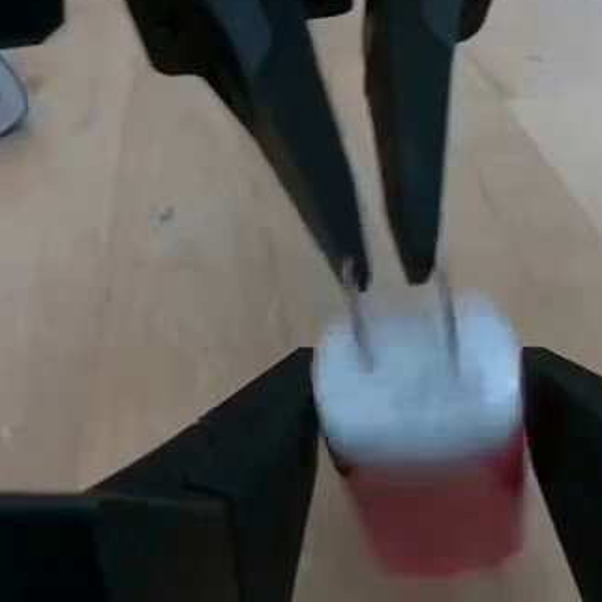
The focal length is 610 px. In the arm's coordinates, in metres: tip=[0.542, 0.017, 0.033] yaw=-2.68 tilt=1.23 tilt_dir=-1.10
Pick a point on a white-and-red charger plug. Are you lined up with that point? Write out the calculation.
White-and-red charger plug: pixel (419, 419)
Going straight down, the gripper lands at: (419, 371)
Error right in the image: about -0.001 m
Error up in the image: about -0.021 m
Image right, in the arm's axes = (cos(yaw), sin(yaw)) = (cos(-2.68), sin(-2.68)) = (-0.895, -0.445)
Image up, in the arm's axes = (-sin(yaw), cos(yaw)) = (0.445, -0.895)
Move = error right * image right + error up * image up = -0.001 * (-0.895, -0.445) + (-0.021) * (0.445, -0.895) = (-0.008, 0.019) m
Goal = tip + move = (0.542, 0.017) + (-0.008, 0.019) = (0.534, 0.036) m
Distance to move = sqrt((-0.008)^2 + 0.019^2) = 0.021 m
Lined up (within 0.02 m)? 0.021 >= 0.02, so no
